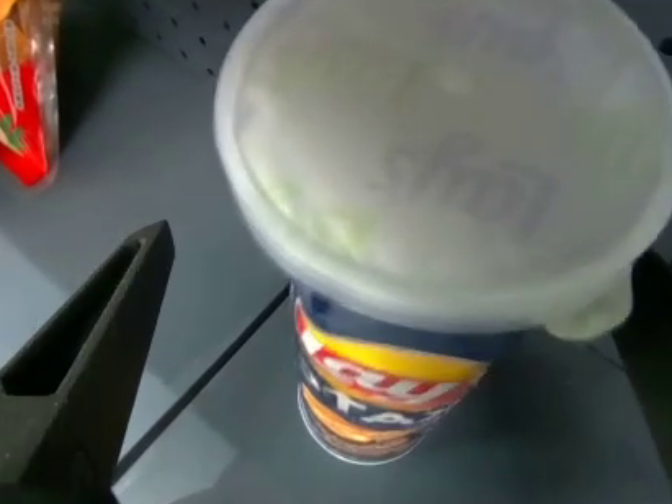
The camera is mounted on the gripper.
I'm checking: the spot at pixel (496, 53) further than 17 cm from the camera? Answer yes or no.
No
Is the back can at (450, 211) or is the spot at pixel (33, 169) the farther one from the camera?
The spot at pixel (33, 169)
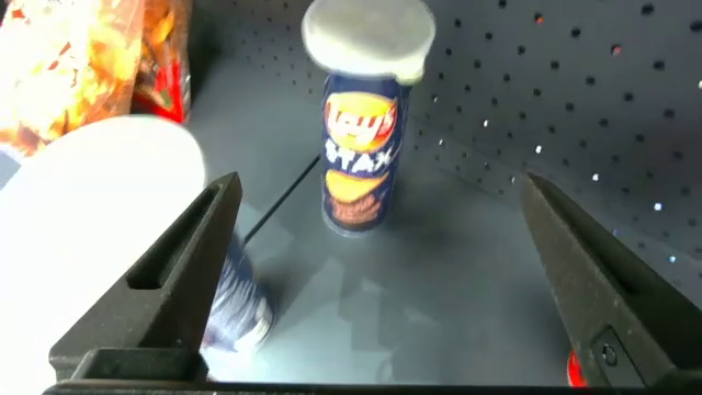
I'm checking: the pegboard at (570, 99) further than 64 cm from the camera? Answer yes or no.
No
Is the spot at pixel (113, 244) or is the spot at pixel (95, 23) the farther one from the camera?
The spot at pixel (95, 23)
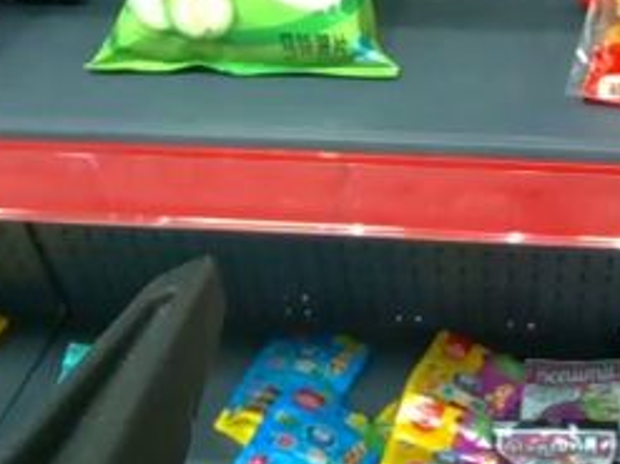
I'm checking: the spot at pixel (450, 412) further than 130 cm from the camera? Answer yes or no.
No
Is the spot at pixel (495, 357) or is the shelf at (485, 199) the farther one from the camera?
The spot at pixel (495, 357)
